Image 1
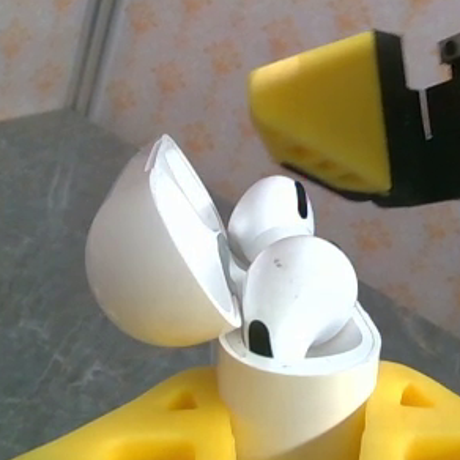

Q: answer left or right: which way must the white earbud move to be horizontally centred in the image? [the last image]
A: left
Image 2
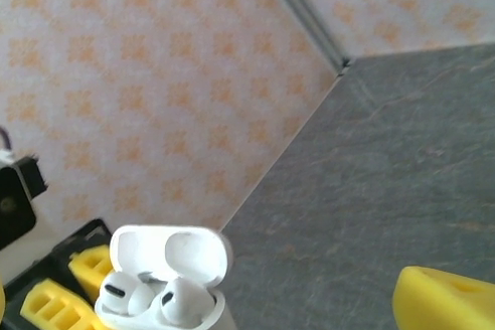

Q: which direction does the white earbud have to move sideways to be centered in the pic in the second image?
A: right
